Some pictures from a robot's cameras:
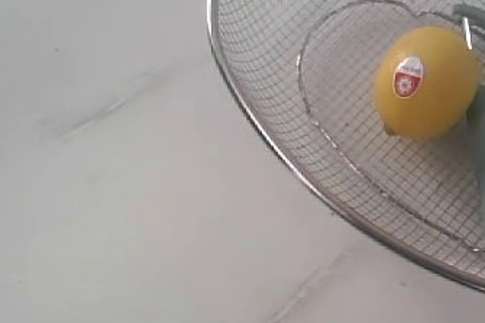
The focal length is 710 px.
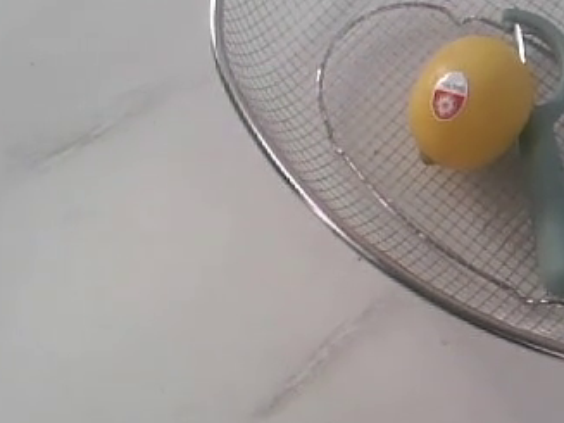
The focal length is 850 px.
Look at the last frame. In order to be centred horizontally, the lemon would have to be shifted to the left.
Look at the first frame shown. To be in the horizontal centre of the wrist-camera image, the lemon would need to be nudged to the left.
